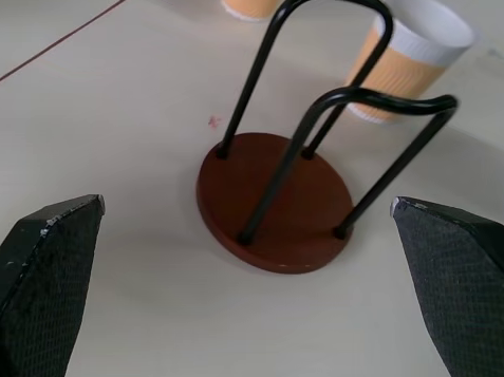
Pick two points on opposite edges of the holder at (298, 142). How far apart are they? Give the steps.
Real span ≈ 14.8 cm
Edges: (218, 240), (392, 29)
Span in the image = √((392 − 218)² + (240 − 29)²) = 273 px
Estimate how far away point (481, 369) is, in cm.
7.1
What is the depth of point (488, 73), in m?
0.464
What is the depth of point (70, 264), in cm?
8.1
